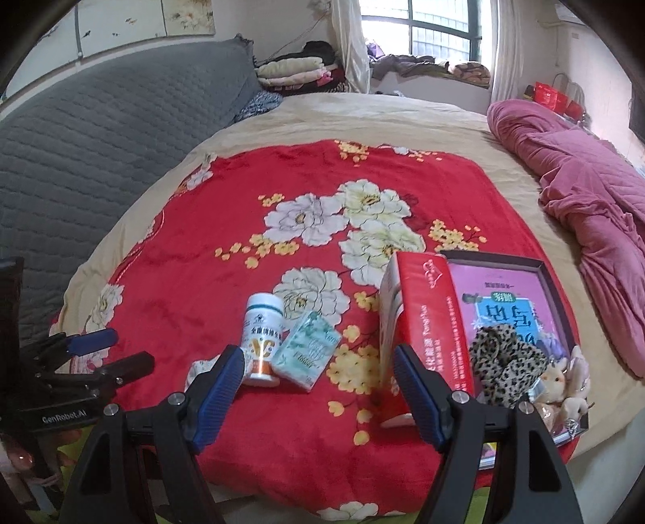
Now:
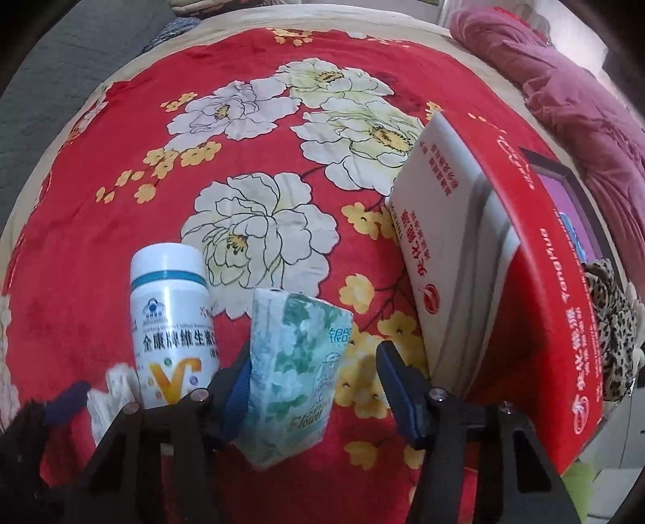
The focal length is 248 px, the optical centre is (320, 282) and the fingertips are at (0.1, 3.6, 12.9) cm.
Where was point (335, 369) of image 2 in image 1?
[324, 351]
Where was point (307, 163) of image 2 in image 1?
[343, 267]
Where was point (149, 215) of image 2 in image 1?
[254, 276]
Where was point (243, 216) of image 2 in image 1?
[306, 290]
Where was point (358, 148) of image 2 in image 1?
[372, 260]
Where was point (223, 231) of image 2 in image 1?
[295, 295]
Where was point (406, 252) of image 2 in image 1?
[379, 318]
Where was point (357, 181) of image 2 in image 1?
[366, 280]
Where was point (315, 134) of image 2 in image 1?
[350, 249]
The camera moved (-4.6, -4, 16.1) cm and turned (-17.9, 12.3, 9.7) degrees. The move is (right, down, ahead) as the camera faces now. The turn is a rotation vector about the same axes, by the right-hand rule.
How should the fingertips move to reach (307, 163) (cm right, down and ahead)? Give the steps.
In image 1: (343, 267)
Lens distortion: small
Corrected for the turn = (343, 267) rotated by (17.9, -12.3, -9.7) degrees = (279, 185)
Shift in x = 279 - 307 = -28 px
Pixels from centre = 279 - 320 = -41 px
Depth = (focal length × move right - pixels from centre × move ahead) / shift = (248 × (-4.6) - (-41) × 16.1) / (-28) = (-1140.8 - (-660.1)) / (-28) = -480.7 / (-28) = 17.2 cm
Right of the camera ≈ -0.9 cm
Down from the camera ≈ -9.0 cm
Offset = (right, down, depth) - fingertips = (-0.9, -9.0, 17.2) - (0.1, 3.6, 12.9) = (-1.0, -12.6, 4.3) cm
Between the fingers? no
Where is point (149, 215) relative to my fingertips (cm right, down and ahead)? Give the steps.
In image 1: (254, 276)
Lens distortion: too large to triangulate
Depth ≈ 16.1 cm
Right of the camera ≈ -13.9 cm
Down from the camera ≈ -5.4 cm
Offset = (right, down, depth) - fingertips = (-13.9, -5.4, 16.1) - (0.1, 3.6, 12.9) = (-14.0, -9.0, 3.2) cm
Between the fingers? no
